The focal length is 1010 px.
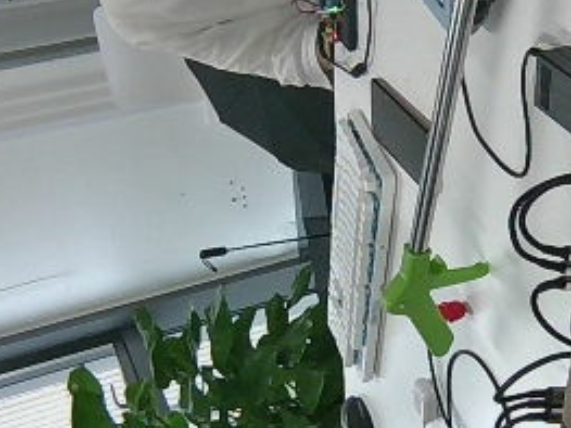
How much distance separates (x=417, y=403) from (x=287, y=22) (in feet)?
2.246

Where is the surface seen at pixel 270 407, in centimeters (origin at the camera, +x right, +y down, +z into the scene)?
(-4.7, 57.7, 301.7)

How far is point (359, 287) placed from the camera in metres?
1.353

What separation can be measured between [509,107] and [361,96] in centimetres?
37.2

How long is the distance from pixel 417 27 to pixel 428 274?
0.836 feet

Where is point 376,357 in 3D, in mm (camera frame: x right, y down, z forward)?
(130, 207, 1447)

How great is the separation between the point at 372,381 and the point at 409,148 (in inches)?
20.34

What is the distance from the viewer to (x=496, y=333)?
102.5 cm

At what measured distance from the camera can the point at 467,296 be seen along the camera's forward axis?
107.5 cm

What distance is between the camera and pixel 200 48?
1.680 m

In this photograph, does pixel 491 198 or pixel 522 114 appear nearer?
pixel 522 114

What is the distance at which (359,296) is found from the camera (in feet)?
4.476

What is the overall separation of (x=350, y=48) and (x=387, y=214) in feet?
0.658

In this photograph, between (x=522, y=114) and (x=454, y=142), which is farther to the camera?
(x=454, y=142)

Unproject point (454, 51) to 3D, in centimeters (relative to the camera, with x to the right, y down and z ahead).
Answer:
(13.6, -13.1, 81.6)

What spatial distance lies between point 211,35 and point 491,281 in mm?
811

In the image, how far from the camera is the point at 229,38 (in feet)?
5.468

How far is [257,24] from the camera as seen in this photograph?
1.659m

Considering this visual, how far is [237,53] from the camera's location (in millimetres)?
1683

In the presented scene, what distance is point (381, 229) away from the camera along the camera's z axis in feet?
4.097
